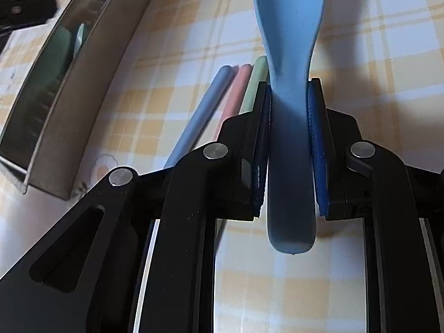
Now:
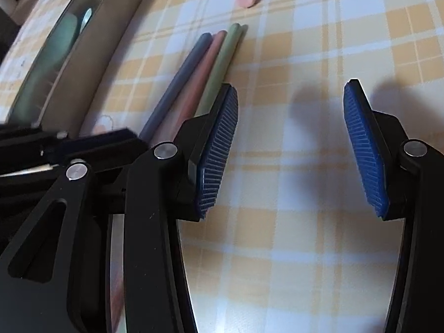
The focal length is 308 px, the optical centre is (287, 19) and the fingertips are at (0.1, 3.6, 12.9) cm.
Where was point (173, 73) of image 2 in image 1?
[189, 111]
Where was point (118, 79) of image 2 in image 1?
[120, 111]
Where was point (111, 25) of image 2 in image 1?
[109, 45]
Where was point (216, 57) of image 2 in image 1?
[243, 96]
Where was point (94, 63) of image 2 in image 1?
[90, 91]
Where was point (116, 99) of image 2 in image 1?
[119, 136]
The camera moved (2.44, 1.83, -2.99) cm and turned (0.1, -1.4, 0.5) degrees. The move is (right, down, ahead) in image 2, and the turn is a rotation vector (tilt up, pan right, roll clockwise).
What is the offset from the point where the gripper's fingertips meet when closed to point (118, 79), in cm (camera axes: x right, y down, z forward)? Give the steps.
Match in image 1: (120, 111)
Lens distortion: too large to triangulate
Depth ~ 22.1 cm
Right of the camera ~ -13.8 cm
Down from the camera ~ 4.9 cm
Offset = (right, down, depth) - fingertips = (-13.8, 4.9, 22.1) - (0.1, 3.6, 12.9) = (-13.9, 1.3, 9.2) cm
Would the fingertips close on that exact spot? no
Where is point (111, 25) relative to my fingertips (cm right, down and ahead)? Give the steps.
Match in image 1: (109, 45)
Lens distortion: too large to triangulate
Depth ~ 25.2 cm
Right of the camera ~ -16.3 cm
Down from the camera ~ 0.5 cm
Offset = (right, down, depth) - fingertips = (-16.3, 0.5, 25.2) - (0.1, 3.6, 12.9) = (-16.4, -3.1, 12.3) cm
Would the fingertips close on that exact spot? no
